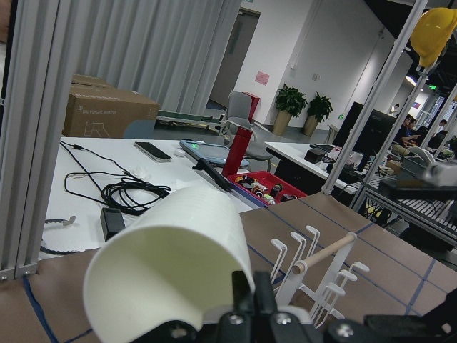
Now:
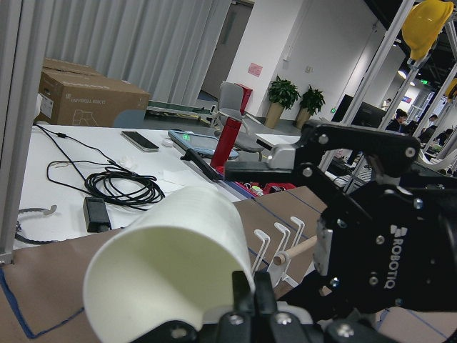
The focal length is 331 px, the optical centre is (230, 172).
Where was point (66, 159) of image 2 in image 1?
[82, 171]
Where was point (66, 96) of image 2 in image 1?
[78, 107]
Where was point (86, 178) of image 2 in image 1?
[102, 189]
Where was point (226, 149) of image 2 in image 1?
[237, 158]
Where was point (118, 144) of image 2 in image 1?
[131, 155]
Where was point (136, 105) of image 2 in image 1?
[145, 115]
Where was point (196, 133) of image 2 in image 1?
[206, 143]
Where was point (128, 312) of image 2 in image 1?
moved
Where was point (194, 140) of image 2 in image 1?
[205, 149]
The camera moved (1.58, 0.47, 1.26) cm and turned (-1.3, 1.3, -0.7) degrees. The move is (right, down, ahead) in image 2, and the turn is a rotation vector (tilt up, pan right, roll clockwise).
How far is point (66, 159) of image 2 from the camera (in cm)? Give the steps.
In image 1: (82, 171)
Lens distortion: small
Without the rotation = (82, 171) rotated by (1.3, -1.3, 0.7) degrees = (73, 162)
Parallax in x = 73 - 66 = 7 px, too small to triangulate
Depth ≈ 100.9 cm
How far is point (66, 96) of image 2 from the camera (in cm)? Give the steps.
In image 1: (78, 107)
Lens distortion: small
Without the rotation = (78, 107) rotated by (1.3, -1.3, 0.7) degrees = (69, 96)
Parallax in x = 69 - 66 = 3 px, too small to triangulate
Depth ≈ 259.6 cm
